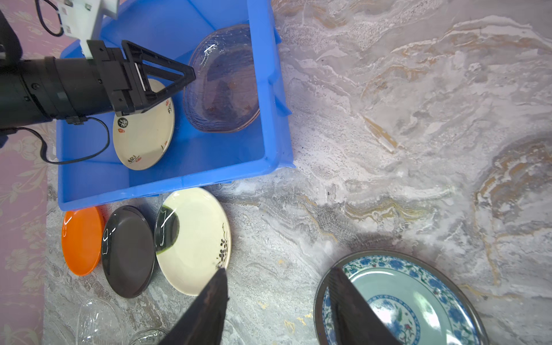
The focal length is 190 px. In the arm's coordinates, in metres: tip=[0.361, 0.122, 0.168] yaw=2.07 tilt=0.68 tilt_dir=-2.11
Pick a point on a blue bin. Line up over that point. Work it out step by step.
Blue bin: at (165, 25)
Going straight down, the gripper lands at: (324, 227)
Error right in the picture ≈ -0.214 m
Error up in the picture ≈ 0.265 m
Picture right, in the arm's axes = (cos(yaw), sin(yaw)) = (cos(2.07), sin(2.07)) = (-0.479, 0.878)
Picture up, in the arm's axes = (-sin(yaw), cos(yaw)) = (-0.878, -0.479)
Move = error right × picture right + error up × picture up = -0.214 × (-0.479, 0.878) + 0.265 × (-0.878, -0.479) = (-0.130, -0.315) m
Target = tip + move = (0.361, 0.122) + (-0.130, -0.315) = (0.231, -0.193) m
Distance to move = √((-0.130)² + (-0.315)²) = 0.341 m
Lined up before moving (within 0.02 m)? 0.341 ≥ 0.02, so no
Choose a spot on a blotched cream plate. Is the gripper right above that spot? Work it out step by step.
Blotched cream plate: at (142, 132)
Going straight down, the gripper lands at: (324, 227)
Error right in the picture ≈ -0.327 m
Error up in the picture ≈ 0.141 m
Picture right, in the arm's axes = (cos(yaw), sin(yaw)) = (cos(2.07), sin(2.07)) = (-0.479, 0.878)
Picture up, in the arm's axes = (-sin(yaw), cos(yaw)) = (-0.878, -0.479)
Move = error right × picture right + error up × picture up = -0.327 × (-0.479, 0.878) + 0.141 × (-0.878, -0.479) = (0.033, -0.355) m
Target = tip + move = (0.361, 0.122) + (0.033, -0.355) = (0.394, -0.233) m
Distance to move = √(0.033² + (-0.355)²) = 0.357 m
Lined up (within 0.02 m)? 0.357 ≥ 0.02, so no
